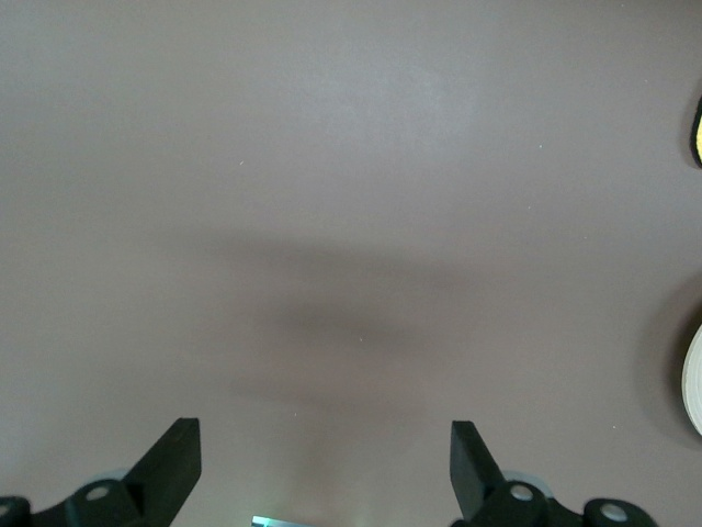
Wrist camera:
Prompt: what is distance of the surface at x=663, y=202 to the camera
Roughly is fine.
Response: about 53 cm

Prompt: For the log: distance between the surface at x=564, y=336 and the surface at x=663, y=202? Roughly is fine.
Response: about 21 cm

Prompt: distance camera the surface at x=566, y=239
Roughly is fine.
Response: about 55 cm

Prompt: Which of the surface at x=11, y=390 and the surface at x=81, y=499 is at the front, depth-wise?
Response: the surface at x=81, y=499

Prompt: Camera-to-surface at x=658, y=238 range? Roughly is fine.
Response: about 54 cm

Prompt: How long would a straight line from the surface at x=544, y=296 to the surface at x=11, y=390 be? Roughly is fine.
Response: about 78 cm

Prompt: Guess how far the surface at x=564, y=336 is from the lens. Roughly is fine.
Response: about 58 cm

